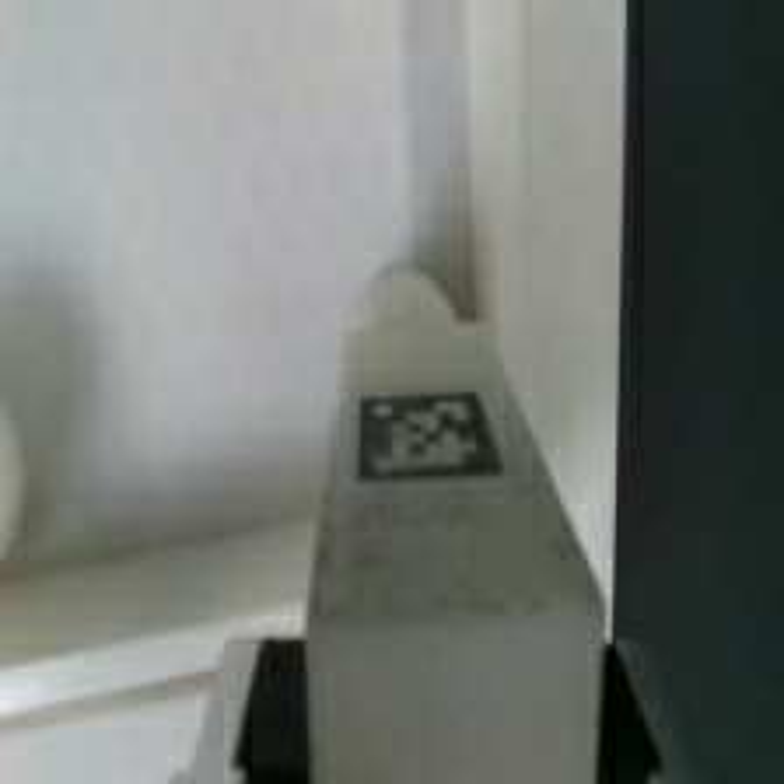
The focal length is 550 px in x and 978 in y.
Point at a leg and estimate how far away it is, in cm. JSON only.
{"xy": [435, 526], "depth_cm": 7.1}
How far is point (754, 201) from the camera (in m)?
0.15
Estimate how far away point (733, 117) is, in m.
0.14
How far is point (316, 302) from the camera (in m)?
0.14
